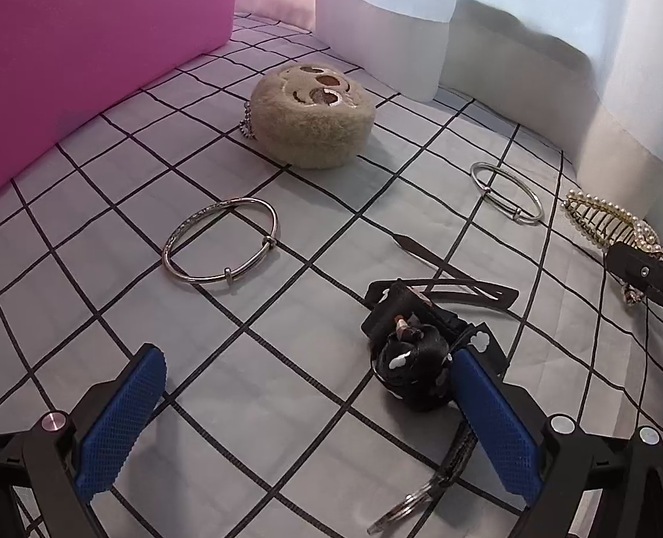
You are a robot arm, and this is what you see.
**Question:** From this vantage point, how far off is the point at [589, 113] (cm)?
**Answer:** Around 20.6 cm.

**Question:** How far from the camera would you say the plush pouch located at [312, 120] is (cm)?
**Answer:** That's 15.3 cm.

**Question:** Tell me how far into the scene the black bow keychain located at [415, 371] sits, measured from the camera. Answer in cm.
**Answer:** Roughly 10.8 cm.

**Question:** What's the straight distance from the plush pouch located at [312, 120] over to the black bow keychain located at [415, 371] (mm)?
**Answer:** 115 mm or so.

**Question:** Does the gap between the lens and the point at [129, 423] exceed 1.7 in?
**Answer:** Yes

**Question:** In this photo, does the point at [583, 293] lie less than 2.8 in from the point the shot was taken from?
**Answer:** No

